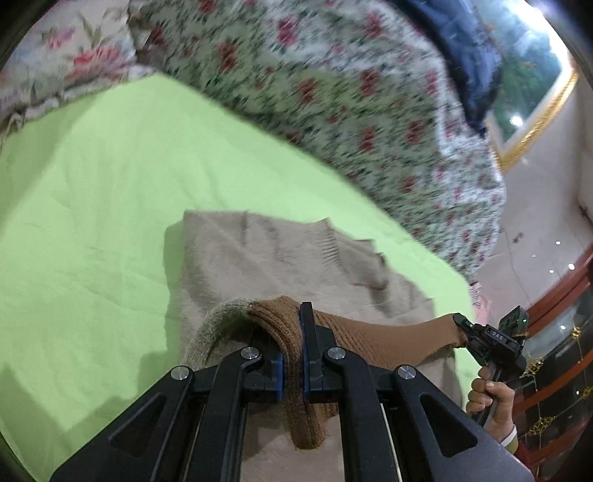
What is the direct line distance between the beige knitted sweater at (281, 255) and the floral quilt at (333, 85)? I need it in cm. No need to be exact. As the crow flies, the beige knitted sweater at (281, 255) to the floral quilt at (333, 85) is 24 cm.
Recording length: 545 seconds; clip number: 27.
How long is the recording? The recording is 545 seconds long.
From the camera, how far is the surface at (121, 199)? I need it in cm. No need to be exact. The surface at (121, 199) sits 15 cm from the camera.
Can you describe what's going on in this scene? A knitted garment is laid out on a bed, with one brown sleeve stretched between the black jaws of a gripper in front and another black gripper held by a person's hand at the right. Floral bedding is bunched up behind it, and a gold-framed picture hangs on the wall.
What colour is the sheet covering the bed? The sheet is light green.
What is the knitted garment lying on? It is lying on the bed sheet.
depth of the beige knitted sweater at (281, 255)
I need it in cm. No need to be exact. From the lens, the beige knitted sweater at (281, 255) is about 23 cm away.
